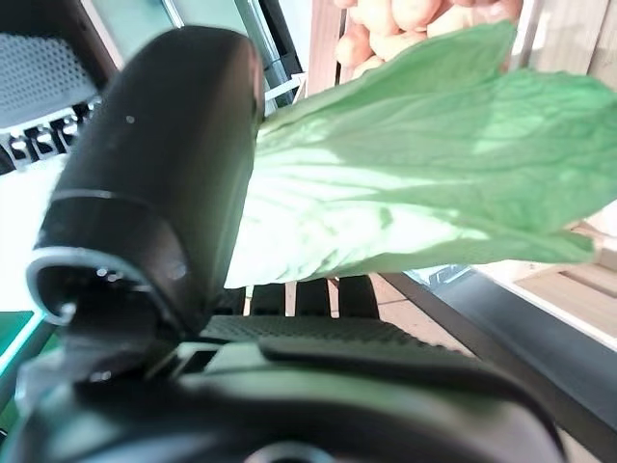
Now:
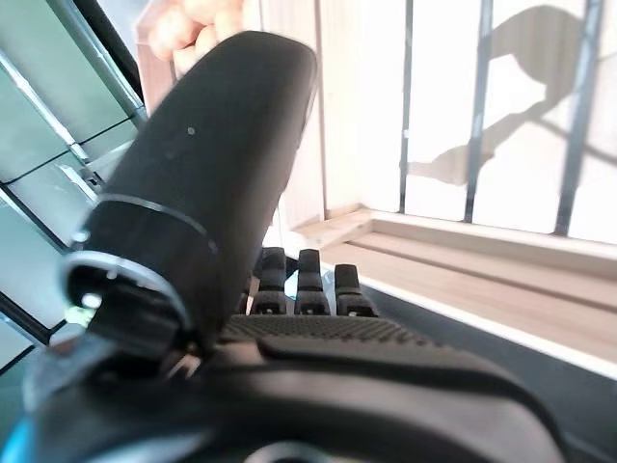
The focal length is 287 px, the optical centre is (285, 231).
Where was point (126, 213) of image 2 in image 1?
on the gripper
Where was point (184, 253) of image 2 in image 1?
on the gripper
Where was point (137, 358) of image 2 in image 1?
on the gripper
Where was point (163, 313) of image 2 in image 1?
on the gripper
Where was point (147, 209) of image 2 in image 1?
on the gripper
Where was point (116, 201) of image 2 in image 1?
on the gripper
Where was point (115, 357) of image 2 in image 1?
on the gripper
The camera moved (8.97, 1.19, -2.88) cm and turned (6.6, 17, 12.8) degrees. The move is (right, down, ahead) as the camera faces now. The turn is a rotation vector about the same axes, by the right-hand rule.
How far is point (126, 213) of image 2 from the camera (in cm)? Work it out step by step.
In image 1: it moves with the camera, so can't triangulate
Depth by eye: about 5.2 cm
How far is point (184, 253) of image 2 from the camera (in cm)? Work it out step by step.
In image 1: it moves with the camera, so can't triangulate
Depth by eye: about 5.3 cm
